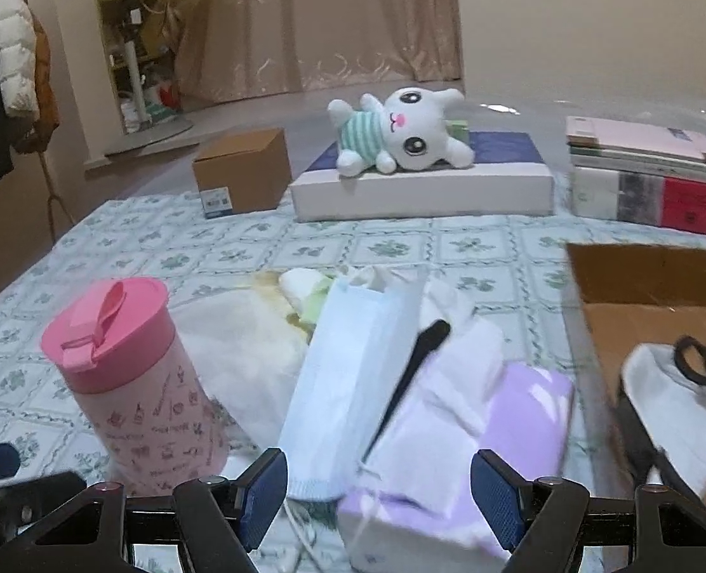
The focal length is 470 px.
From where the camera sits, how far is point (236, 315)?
350 mm

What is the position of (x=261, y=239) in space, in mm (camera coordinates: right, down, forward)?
(-125, -66, 643)

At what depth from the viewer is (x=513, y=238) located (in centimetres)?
54.5

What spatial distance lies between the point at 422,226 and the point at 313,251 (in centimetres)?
14.3

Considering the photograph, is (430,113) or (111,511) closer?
(111,511)

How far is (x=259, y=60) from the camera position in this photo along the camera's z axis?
210.5 cm

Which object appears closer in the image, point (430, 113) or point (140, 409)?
point (140, 409)

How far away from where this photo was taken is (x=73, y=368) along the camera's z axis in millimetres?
222

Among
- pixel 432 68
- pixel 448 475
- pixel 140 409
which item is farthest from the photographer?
pixel 432 68

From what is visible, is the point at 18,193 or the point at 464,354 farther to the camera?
the point at 18,193

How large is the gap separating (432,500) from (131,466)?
0.204 m

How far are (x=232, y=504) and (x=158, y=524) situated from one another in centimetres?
1.7

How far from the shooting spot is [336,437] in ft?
0.910

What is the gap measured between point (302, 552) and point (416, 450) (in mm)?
102

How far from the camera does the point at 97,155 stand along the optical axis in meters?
1.707

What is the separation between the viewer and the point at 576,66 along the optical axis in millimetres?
1220

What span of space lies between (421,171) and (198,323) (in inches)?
15.76

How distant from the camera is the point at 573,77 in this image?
123.6cm

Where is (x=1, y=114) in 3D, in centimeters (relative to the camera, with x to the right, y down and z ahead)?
(-88.7, -46.7, 90.3)

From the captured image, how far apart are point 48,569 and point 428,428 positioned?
0.203m

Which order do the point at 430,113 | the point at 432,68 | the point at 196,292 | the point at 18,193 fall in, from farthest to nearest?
the point at 432,68 > the point at 18,193 > the point at 430,113 > the point at 196,292

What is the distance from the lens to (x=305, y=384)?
0.306m

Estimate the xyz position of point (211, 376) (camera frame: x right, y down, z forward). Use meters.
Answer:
(-0.098, 0.060, 0.312)
